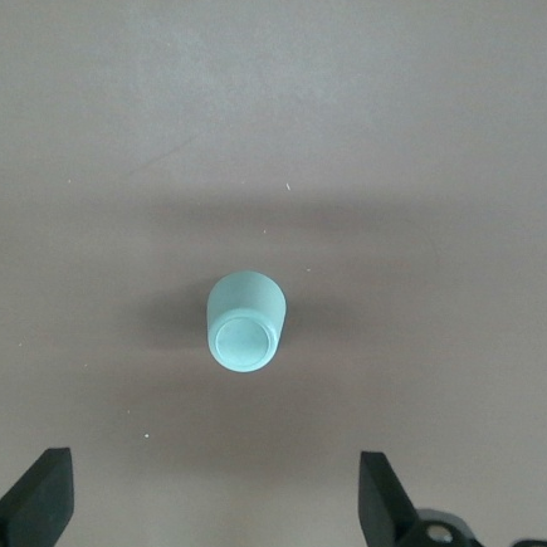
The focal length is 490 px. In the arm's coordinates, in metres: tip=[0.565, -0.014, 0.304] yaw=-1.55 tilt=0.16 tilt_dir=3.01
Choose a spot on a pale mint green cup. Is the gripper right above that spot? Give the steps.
Pale mint green cup: at (245, 302)
Spot straight below the gripper: (246, 262)
Gap right in the image ≈ 0.002 m
Gap up in the image ≈ -0.020 m
Image right, in the arm's axes = (cos(yaw), sin(yaw)) = (cos(-1.55), sin(-1.55)) = (0.021, -1.000)
Image up, in the arm's axes = (-sin(yaw), cos(yaw)) = (1.000, 0.021)
Move = gap right × image right + gap up × image up = 0.002 × (0.021, -1.000) + (-0.020) × (1.000, 0.021) = (-0.020, -0.002) m
New position = tip + move = (0.565, -0.014) + (-0.020, -0.002) = (0.545, -0.016) m
Distance to move = √((-0.020)² + (-0.002)²) = 0.02010 m
Lined up (within 0.02 m)? 0.02010 ≥ 0.02, so no
